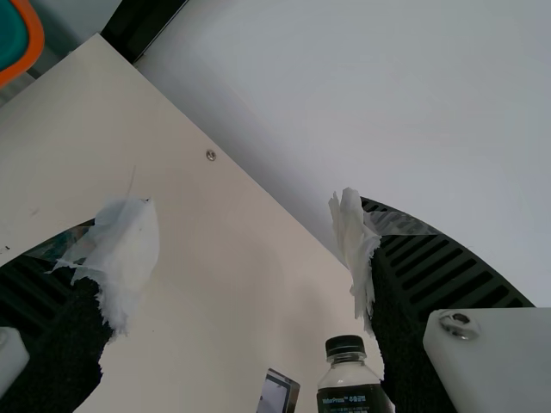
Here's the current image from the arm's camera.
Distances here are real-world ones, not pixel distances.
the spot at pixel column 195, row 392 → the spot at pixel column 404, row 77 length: 0.370 meters
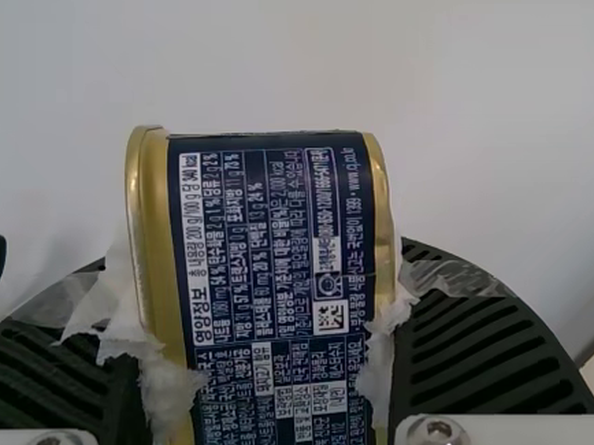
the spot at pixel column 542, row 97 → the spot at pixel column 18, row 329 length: 0.349 meters
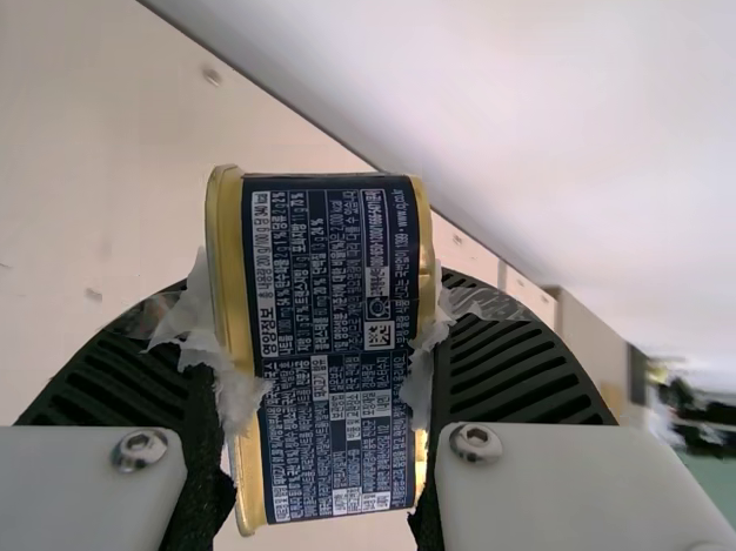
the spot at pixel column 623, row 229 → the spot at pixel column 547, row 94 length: 0.339 meters
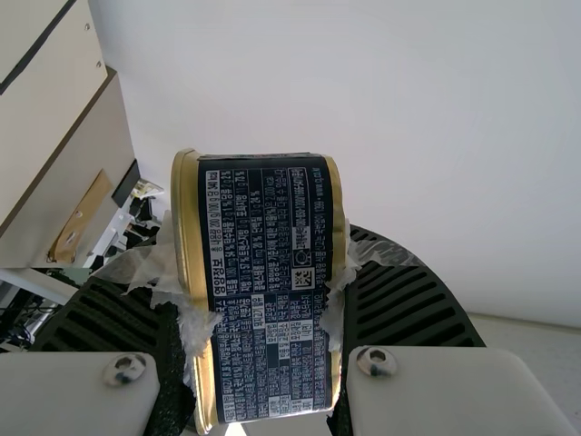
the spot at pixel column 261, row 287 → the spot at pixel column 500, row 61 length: 0.564 meters
